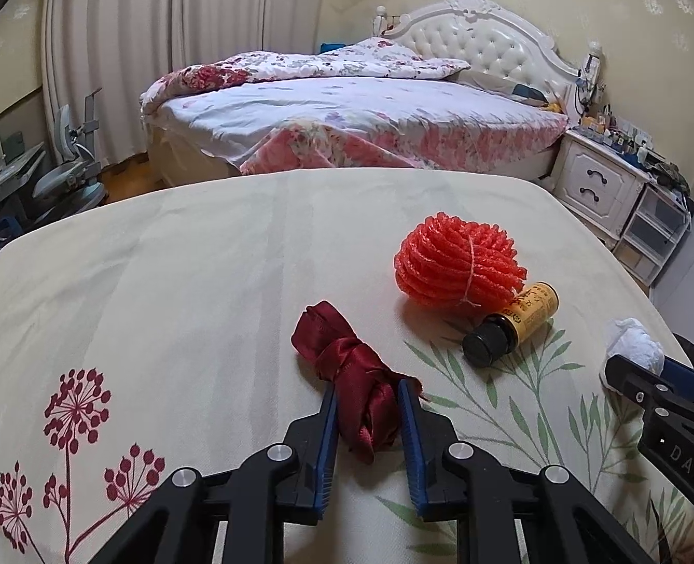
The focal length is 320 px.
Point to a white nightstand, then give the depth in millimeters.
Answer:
(604, 187), 1240 millimeters

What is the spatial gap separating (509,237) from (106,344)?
307 mm

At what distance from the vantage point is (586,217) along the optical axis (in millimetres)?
1397

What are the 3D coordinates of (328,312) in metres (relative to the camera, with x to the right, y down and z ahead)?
(-0.008, 0.013, 0.139)

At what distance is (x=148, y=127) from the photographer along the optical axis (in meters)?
1.473

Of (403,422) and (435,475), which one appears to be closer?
(435,475)

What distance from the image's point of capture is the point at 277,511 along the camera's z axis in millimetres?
58

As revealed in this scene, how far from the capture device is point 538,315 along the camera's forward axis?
0.151m

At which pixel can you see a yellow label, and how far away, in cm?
(535, 311), 15.1 cm

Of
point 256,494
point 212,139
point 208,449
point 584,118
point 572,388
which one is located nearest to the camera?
point 256,494

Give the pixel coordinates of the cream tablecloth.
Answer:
(183, 286)

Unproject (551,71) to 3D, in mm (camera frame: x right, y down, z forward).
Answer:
(1249, -1400, 1384)

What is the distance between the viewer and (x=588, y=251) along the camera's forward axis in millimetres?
238

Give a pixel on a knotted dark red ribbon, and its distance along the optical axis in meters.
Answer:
(352, 375), 0.109 meters

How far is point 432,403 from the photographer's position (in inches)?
5.32

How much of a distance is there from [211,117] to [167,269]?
2.164ft

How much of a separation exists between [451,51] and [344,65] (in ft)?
3.997

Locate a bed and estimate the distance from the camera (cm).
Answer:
(365, 115), 57.1 cm

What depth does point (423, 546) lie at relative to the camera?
8.6 centimetres

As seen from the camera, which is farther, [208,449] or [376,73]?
[376,73]

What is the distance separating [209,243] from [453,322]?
177 mm

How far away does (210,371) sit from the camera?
5.64 inches
